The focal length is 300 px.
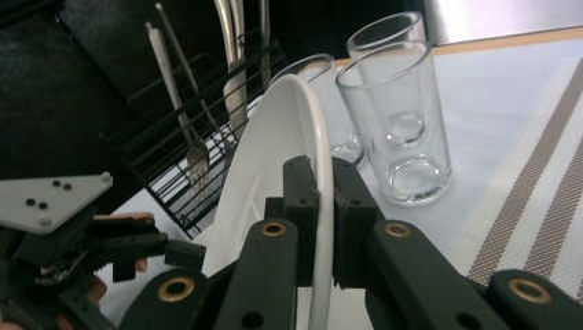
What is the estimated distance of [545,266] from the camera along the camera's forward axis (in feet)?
0.531

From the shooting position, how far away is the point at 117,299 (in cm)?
30.5

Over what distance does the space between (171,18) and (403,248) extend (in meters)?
1.267

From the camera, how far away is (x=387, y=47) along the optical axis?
22.4 centimetres

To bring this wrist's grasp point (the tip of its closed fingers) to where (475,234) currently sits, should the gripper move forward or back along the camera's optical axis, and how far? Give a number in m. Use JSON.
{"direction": "forward", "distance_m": 0.081}

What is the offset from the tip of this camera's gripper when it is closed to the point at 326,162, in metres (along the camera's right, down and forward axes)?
(0.003, -0.007, -0.018)

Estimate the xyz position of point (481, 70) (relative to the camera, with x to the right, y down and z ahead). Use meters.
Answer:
(0.217, -0.106, 0.337)

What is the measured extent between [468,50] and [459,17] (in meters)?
1.536

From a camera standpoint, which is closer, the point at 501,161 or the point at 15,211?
the point at 15,211

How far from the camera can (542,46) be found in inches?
12.63

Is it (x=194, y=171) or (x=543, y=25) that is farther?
(x=543, y=25)

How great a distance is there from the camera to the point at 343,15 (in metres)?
1.438

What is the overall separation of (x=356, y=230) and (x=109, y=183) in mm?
198

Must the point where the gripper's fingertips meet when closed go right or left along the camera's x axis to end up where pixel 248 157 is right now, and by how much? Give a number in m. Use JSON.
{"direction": "left", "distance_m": 0.039}

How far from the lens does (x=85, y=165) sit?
3.362 ft

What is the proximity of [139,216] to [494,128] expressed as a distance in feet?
1.043

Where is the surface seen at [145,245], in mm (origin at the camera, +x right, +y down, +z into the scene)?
(-119, 66, 243)

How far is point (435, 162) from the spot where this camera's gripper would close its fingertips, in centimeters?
14.1

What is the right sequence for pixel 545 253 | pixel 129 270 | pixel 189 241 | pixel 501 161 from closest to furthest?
pixel 545 253 < pixel 501 161 < pixel 129 270 < pixel 189 241

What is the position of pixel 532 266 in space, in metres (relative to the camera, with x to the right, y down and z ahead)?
(0.135, 0.057, 0.165)

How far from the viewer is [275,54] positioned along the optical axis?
13.68 inches

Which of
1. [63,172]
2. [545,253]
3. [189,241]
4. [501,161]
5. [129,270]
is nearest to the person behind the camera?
[545,253]

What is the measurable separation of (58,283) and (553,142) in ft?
1.176

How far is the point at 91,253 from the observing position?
0.223m

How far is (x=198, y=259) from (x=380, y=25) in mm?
263

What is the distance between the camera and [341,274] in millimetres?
79

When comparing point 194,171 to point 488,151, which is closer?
point 488,151
